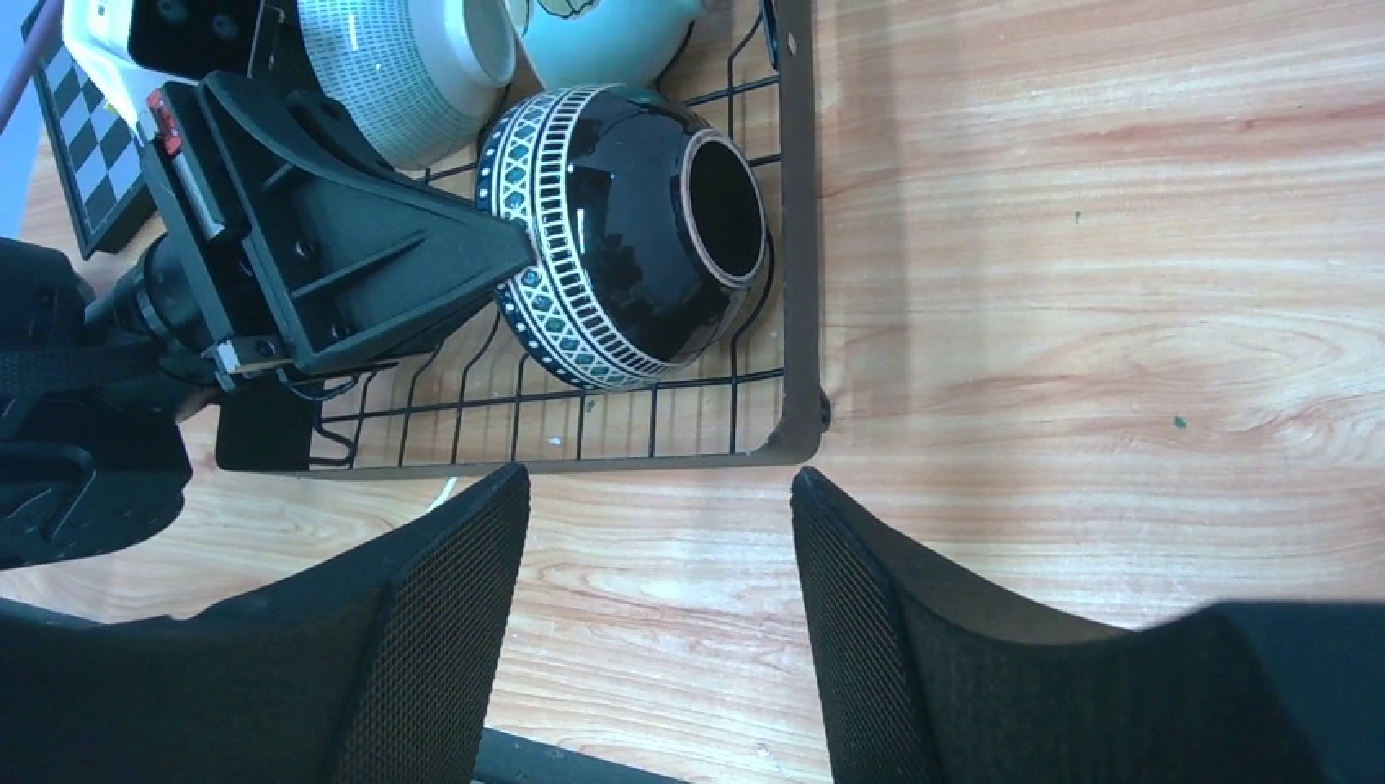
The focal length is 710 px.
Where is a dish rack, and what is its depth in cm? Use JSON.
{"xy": [459, 412], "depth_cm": 36.9}
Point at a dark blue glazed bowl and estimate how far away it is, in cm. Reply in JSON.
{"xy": [627, 187], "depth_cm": 21.3}
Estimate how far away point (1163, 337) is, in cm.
24.0
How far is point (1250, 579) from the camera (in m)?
0.219
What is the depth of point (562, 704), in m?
0.316
